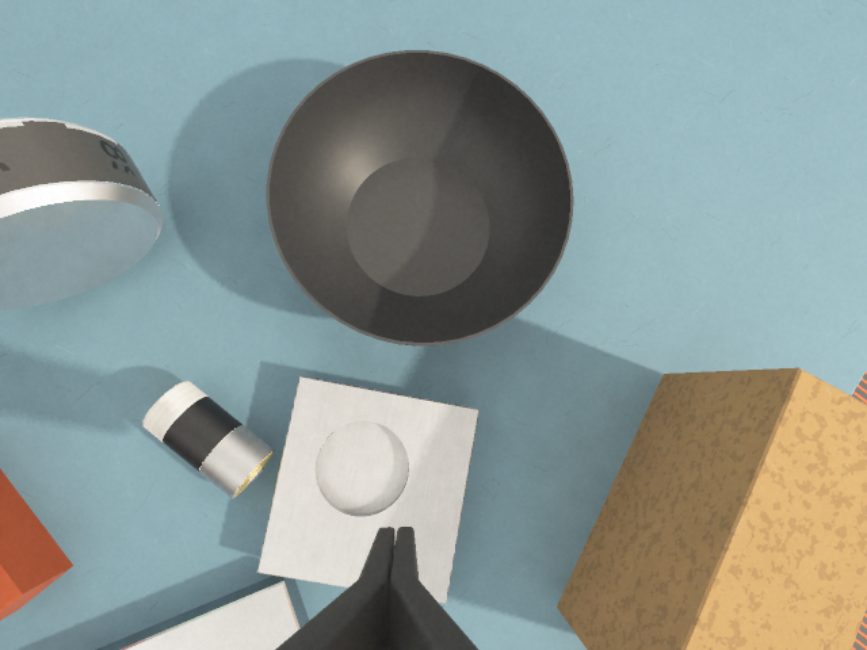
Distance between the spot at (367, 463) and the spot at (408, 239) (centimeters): 10.9 centimeters
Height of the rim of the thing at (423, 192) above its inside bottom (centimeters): 4.4 centimeters
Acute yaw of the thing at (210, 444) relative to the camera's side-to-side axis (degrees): 38 deg
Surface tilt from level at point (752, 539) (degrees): 0 deg
